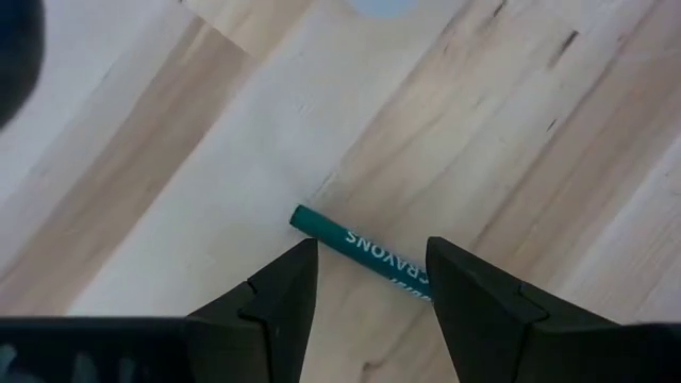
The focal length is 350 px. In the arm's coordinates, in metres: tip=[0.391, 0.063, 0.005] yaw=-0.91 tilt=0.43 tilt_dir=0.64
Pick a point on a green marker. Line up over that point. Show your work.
Green marker: pixel (311, 222)
Spot straight below the gripper: (372, 253)
Error right in the image: about -0.021 m
Error up in the image: about 0.011 m
Image right, in the arm's axes = (cos(yaw), sin(yaw)) = (cos(-0.91), sin(-0.91)) = (0.614, -0.790)
Image up, in the arm's axes = (-sin(yaw), cos(yaw)) = (0.790, 0.614)
Move = error right * image right + error up * image up = -0.021 * (0.614, -0.790) + 0.011 * (0.790, 0.614) = (-0.004, 0.023) m
New position = tip + move = (0.391, 0.063) + (-0.004, 0.023) = (0.387, 0.086) m
Length of the move = sqrt((-0.004)^2 + 0.023^2) = 0.023 m
Already lined up (within 0.02 m)? 0.023 >= 0.02, so no
